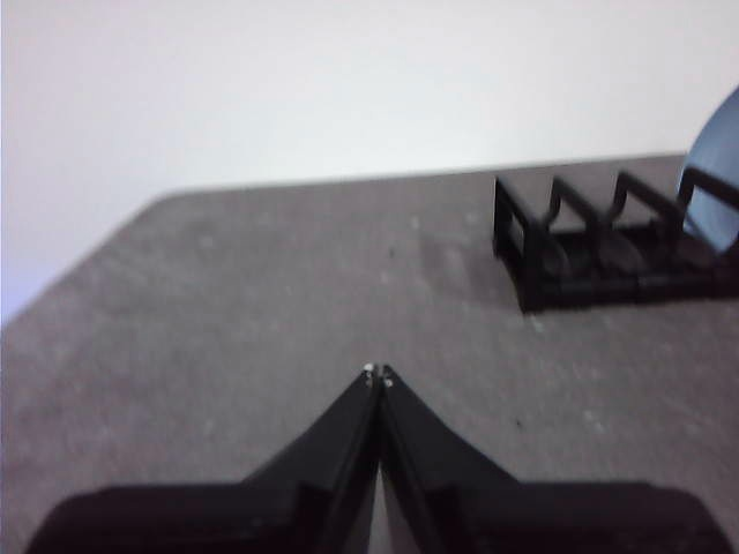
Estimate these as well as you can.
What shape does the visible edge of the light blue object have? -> Curved, like part of a circle
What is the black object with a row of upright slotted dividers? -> A dish rack
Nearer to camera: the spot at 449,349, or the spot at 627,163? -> The spot at 449,349
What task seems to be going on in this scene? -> The robot seems to be putting a plate into a dish rack or taking one out.
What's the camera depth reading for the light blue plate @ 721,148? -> 0.479 meters
